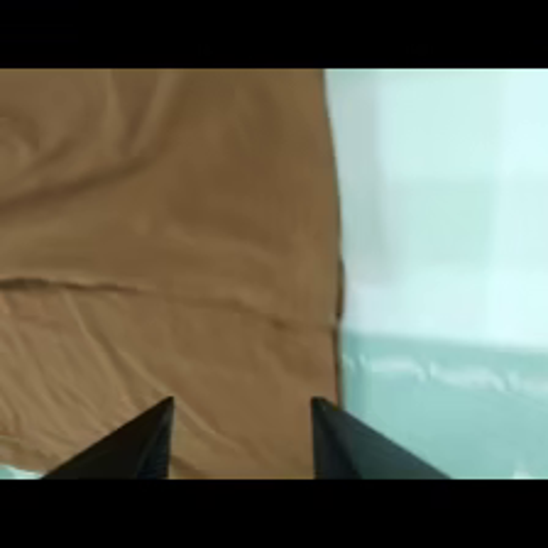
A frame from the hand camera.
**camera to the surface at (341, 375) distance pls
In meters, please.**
about 0.32 meters

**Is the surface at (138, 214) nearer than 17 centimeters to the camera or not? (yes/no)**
no

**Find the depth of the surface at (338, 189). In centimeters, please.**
about 26 centimeters

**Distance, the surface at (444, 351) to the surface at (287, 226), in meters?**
about 0.10 meters

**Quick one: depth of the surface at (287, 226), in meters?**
about 0.28 meters

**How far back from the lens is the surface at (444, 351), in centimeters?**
about 28 centimeters

